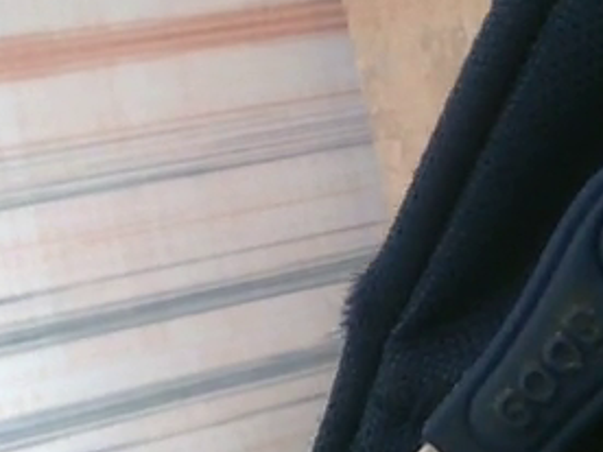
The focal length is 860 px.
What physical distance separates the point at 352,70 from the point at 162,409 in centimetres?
33.7

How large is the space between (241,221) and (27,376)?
0.698 ft

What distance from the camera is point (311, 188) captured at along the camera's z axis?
0.757m

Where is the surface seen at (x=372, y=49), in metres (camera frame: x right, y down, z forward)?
(0.056, -0.137, 0.660)

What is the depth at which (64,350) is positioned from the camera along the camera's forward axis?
28.20 inches

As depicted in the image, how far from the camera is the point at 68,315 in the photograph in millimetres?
718

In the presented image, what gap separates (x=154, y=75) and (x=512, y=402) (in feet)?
2.304

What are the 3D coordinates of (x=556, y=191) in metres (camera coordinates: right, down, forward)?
(0.022, -0.003, 0.073)

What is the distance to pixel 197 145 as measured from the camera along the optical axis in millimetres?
743

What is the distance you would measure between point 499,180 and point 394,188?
0.608m

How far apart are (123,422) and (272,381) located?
0.126 metres

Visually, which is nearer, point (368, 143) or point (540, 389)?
point (540, 389)

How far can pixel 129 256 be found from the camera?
0.729 m

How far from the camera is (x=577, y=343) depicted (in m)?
0.065

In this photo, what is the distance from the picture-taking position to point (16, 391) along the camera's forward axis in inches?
27.88

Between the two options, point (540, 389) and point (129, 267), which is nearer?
point (540, 389)

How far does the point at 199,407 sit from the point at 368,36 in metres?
0.337

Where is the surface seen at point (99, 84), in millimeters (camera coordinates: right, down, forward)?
(-167, -119, 733)

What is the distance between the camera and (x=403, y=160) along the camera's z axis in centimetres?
64.2

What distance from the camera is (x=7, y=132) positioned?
719 mm

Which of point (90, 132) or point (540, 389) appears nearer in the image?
point (540, 389)
